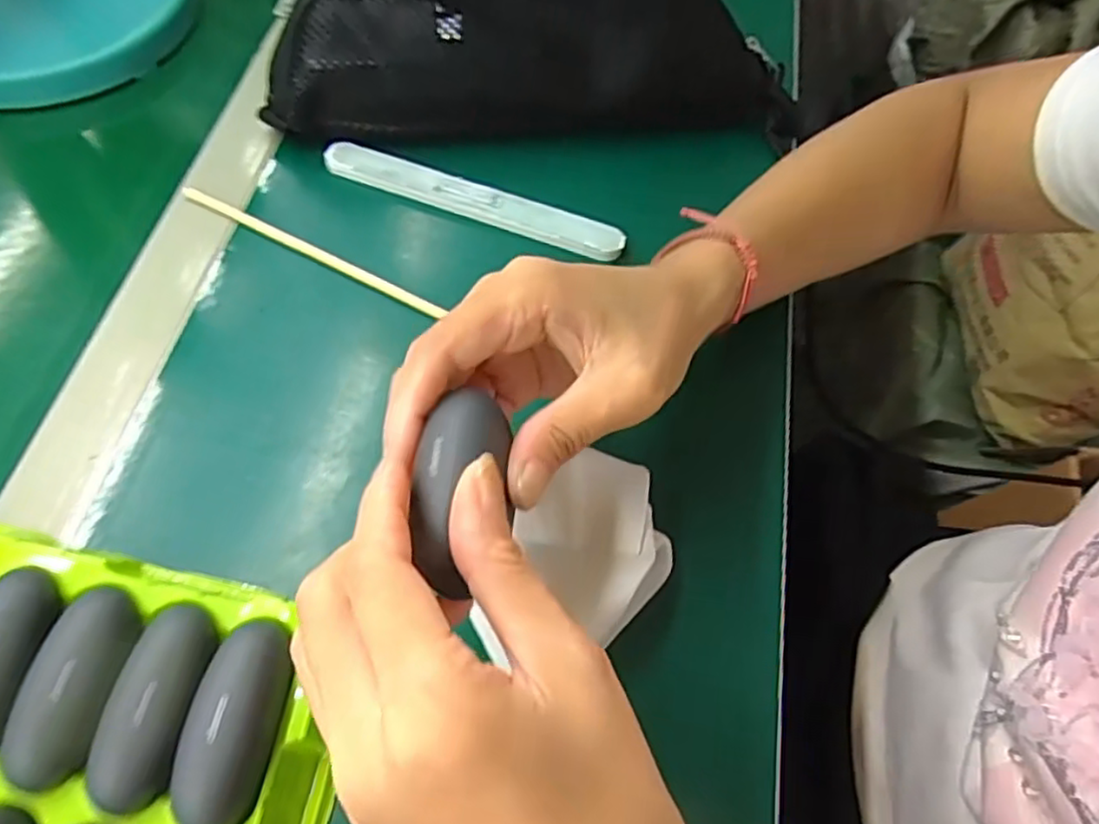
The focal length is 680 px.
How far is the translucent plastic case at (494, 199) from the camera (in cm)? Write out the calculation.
Edges: (323, 151), (622, 251)
Real size ~ 17.6 cm
Size in pixels = sqrt((622 - 323)**2 + (251 - 151)**2) = 315 px
Distance = focal length * real size / size in pixels = 680 * 17.6 / 315 = 38.0 cm
